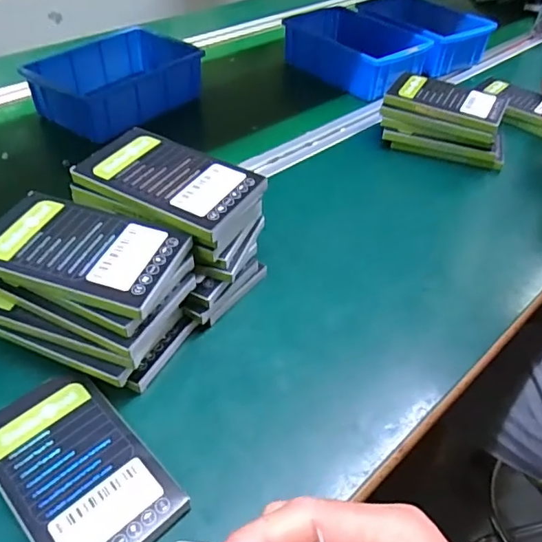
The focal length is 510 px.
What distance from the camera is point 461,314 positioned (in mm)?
450

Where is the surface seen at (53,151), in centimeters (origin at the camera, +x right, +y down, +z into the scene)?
(-27.9, -15.3, 65.7)

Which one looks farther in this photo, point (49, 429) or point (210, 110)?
point (210, 110)

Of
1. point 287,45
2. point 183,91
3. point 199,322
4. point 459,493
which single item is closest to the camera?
point 199,322

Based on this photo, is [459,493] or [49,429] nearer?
[49,429]

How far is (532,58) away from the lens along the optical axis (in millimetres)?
935

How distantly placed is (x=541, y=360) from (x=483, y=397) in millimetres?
84

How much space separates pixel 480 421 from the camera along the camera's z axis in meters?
0.665

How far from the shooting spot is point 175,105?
2.177ft

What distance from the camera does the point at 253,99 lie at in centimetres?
82.5

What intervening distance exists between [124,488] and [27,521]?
55 mm

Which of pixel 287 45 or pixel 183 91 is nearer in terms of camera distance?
pixel 183 91

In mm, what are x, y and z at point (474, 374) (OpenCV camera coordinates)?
(159, 81, 400)

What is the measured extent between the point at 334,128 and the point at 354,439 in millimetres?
428

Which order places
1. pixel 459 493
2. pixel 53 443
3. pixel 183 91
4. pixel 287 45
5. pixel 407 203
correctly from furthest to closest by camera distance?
pixel 459 493 > pixel 287 45 > pixel 183 91 > pixel 407 203 > pixel 53 443

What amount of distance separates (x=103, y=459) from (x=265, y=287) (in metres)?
0.194

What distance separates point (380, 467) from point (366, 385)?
6.3 centimetres

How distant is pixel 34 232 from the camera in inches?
14.23

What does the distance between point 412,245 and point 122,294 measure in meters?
0.310

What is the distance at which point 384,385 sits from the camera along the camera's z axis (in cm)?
38.8

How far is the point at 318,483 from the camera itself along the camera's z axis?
13.12 inches

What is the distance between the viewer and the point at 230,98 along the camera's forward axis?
32.47 inches

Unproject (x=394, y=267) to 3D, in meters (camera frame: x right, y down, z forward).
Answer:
(0.119, -0.004, 0.495)
